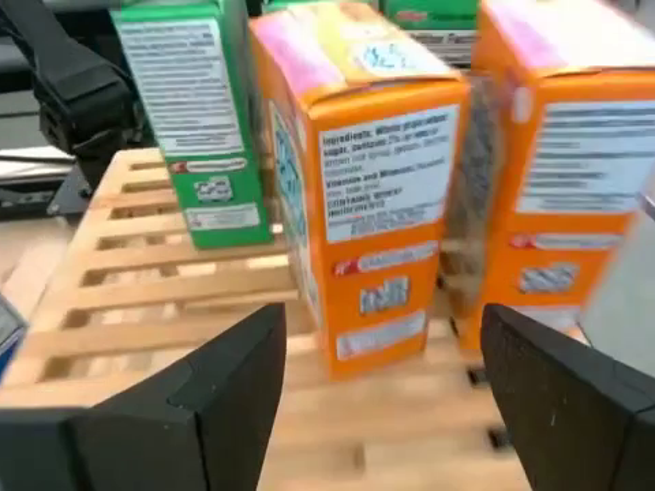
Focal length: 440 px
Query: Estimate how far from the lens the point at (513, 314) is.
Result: 0.095 m.
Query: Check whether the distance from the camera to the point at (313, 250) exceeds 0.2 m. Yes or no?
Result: No.
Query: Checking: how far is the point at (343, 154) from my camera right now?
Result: 0.111 m.
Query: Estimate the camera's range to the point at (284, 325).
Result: 0.106 m.
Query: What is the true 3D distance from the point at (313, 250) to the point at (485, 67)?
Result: 0.084 m.
